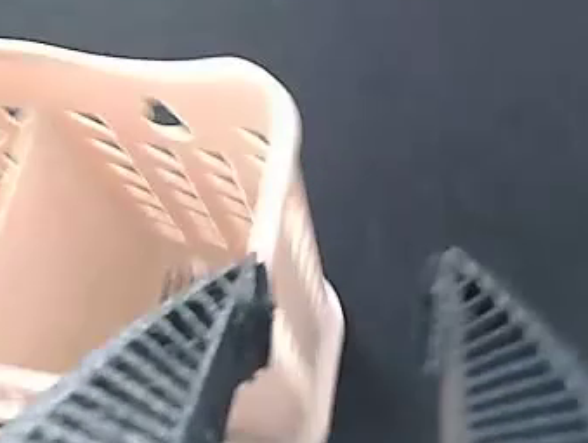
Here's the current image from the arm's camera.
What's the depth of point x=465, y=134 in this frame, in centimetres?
34.3
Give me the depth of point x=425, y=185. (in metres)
0.335
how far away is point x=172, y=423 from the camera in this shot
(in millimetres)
96
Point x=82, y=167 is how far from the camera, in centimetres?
26.4
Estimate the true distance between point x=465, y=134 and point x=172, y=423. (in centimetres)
27.0
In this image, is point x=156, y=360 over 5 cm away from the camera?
yes
